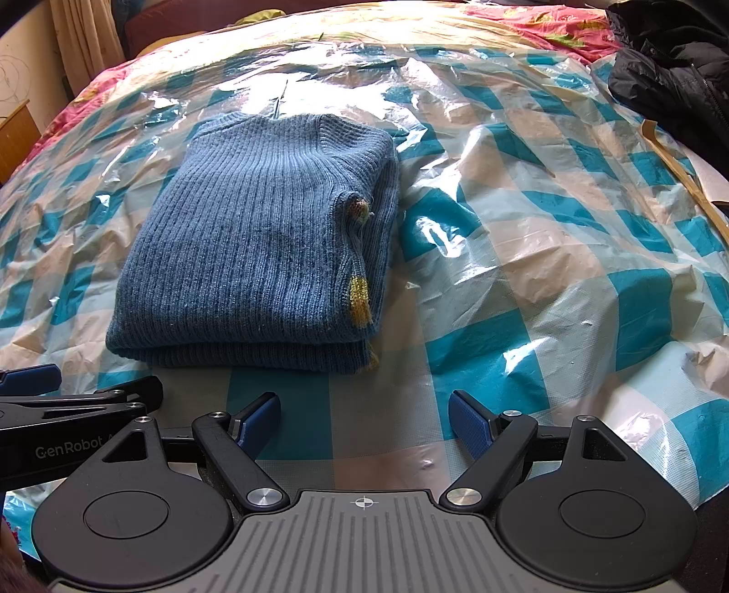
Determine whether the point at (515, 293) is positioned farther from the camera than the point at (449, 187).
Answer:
No
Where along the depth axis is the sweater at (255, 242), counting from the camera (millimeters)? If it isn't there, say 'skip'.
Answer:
Around 169 millimetres
